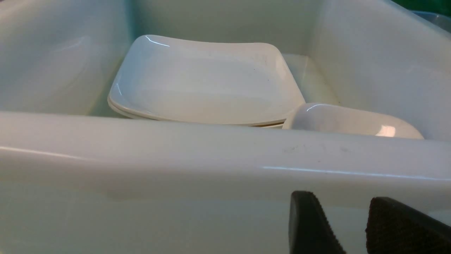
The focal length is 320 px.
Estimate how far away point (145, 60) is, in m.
0.44
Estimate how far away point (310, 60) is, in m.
0.56
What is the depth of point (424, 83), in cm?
29.5
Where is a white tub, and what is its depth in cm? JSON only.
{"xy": [354, 41], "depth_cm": 42.2}
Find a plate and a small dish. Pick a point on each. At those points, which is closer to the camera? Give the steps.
Plate: at (187, 80), depth ≈ 42.3 cm
Small dish: at (320, 117), depth ≈ 31.2 cm
Depths: 31.2 < 42.3
Answer: small dish
